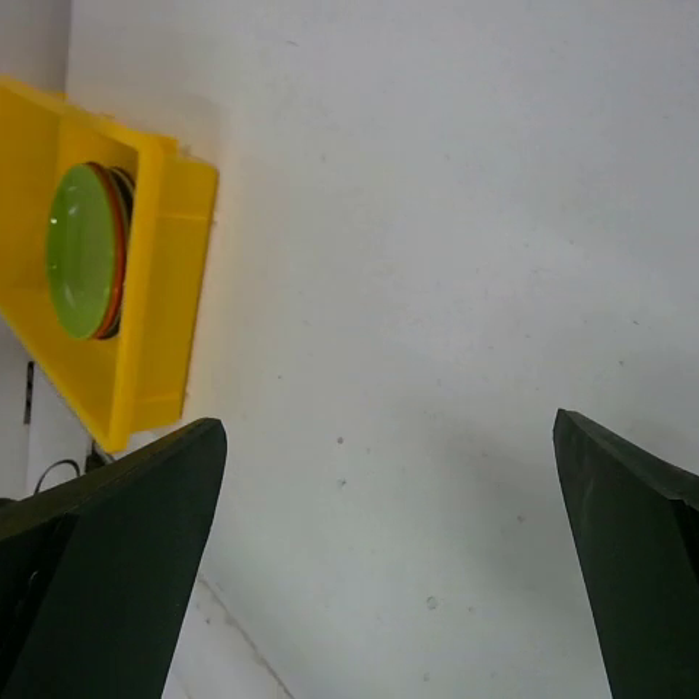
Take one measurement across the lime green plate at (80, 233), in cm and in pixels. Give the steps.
Actual size ≈ 14.5 cm
Opposite edges: (82, 165), (82, 338)
Size in pixels = 338 - 165 = 173 px
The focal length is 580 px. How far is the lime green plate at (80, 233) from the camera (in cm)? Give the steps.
Distance from the camera = focal length × actual size / size in pixels = 580 × 14.5 / 173 = 48.6 cm
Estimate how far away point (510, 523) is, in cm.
27.6
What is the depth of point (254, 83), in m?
0.39
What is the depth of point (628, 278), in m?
0.23
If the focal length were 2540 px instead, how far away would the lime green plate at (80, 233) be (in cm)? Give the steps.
Distance from the camera = focal length × actual size / size in pixels = 2540 × 14.5 / 173 = 212.9 cm
